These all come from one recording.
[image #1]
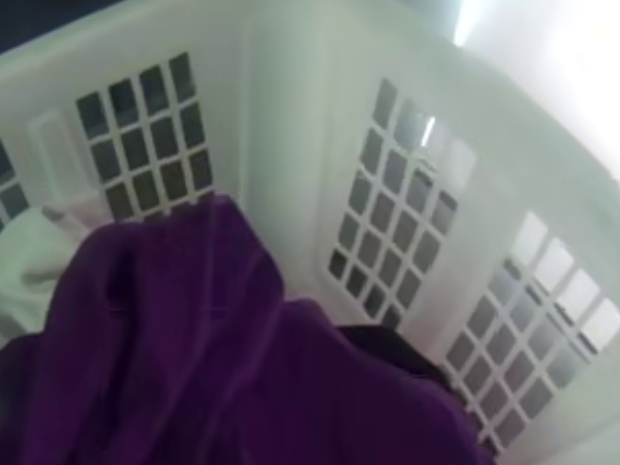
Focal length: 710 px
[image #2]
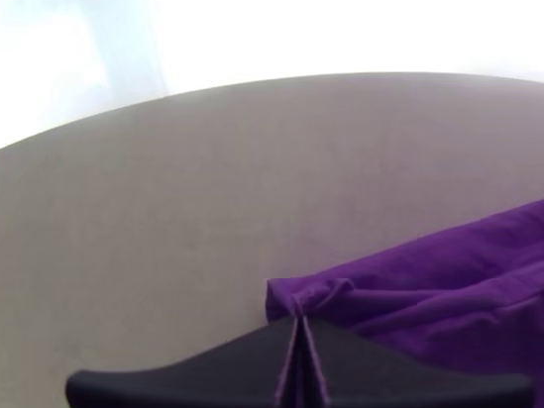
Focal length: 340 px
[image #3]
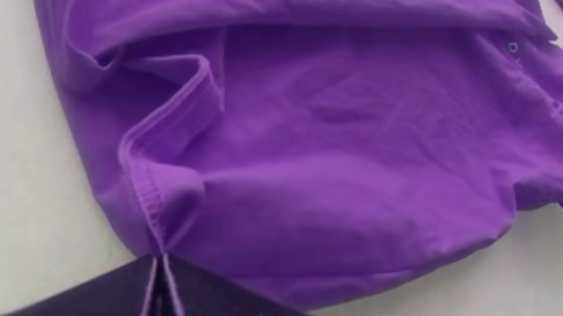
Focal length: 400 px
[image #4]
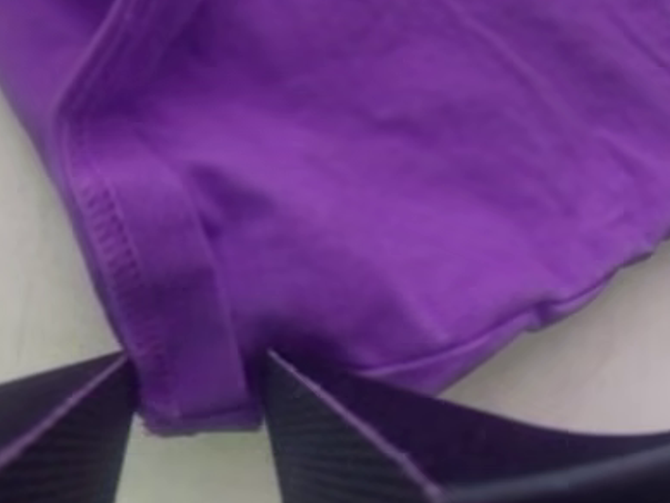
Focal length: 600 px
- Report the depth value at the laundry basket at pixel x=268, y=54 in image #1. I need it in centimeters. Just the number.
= 46.1
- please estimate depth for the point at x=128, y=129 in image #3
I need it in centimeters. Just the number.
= 17.1
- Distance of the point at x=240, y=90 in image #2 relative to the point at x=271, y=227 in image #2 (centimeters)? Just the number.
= 12.7
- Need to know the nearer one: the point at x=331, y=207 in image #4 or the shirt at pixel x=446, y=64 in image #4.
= point at x=331, y=207 in image #4
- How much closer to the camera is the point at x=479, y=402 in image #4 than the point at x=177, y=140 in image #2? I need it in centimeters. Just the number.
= 9.0
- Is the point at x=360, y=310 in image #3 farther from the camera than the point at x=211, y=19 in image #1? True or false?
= False
